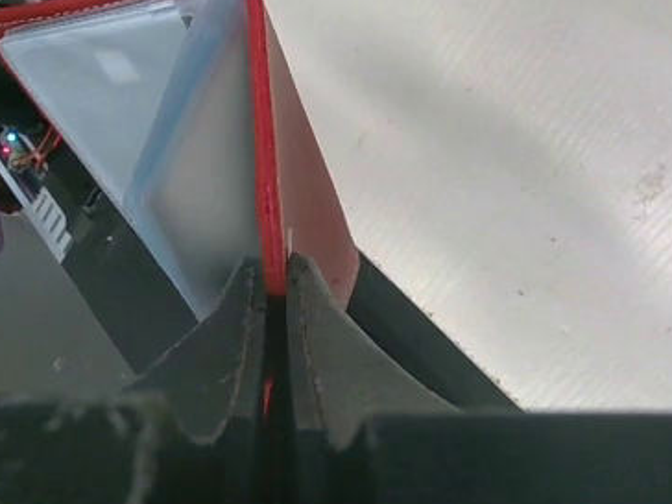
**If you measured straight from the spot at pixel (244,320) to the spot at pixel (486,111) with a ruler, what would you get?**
Roughly 27.6 cm.

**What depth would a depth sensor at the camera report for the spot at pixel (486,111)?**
Looks like 35.6 cm.

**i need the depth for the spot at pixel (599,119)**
The depth is 32.9 cm.

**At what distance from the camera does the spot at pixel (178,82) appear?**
Depth: 14.6 cm.

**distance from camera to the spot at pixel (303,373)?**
8.8 cm.

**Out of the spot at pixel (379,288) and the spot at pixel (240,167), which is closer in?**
The spot at pixel (240,167), it seems.

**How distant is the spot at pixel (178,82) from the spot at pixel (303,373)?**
8.2 cm or so.

